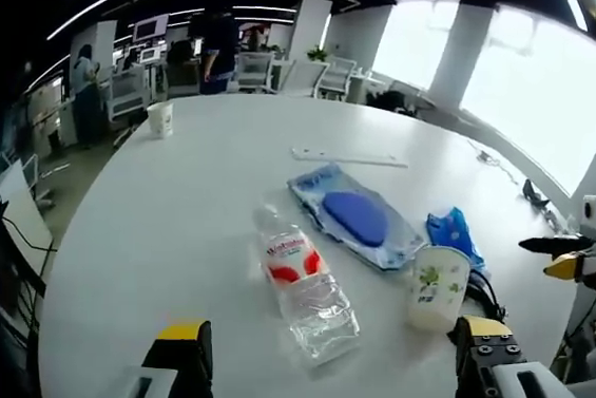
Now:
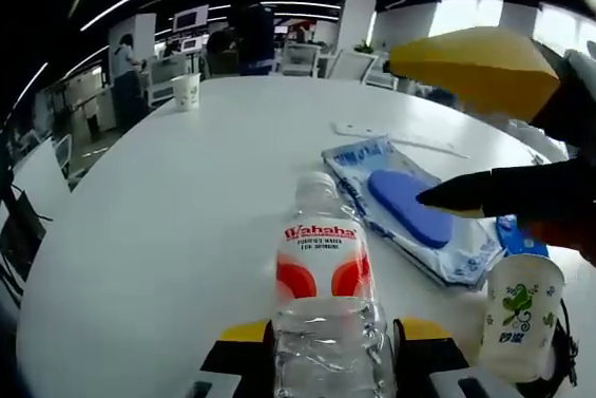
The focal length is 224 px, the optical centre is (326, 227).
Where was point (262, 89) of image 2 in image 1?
[226, 112]
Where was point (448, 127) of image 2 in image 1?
[393, 138]
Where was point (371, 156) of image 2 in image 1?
[325, 180]
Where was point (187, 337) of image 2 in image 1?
[219, 322]
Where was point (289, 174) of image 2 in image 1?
[265, 200]
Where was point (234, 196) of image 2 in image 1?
[228, 221]
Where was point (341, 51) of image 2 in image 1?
[295, 61]
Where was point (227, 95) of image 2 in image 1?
[196, 119]
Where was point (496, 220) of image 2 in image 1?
[427, 220]
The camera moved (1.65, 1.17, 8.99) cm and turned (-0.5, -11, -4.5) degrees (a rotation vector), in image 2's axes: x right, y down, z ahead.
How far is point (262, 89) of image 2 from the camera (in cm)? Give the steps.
Same point in image 1: (226, 112)
Lens distortion: too large to triangulate
Estimated depth ≈ 52.6 cm
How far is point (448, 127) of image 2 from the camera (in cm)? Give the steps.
Same point in image 1: (393, 138)
Lens distortion: too large to triangulate
Estimated depth ≈ 54.0 cm
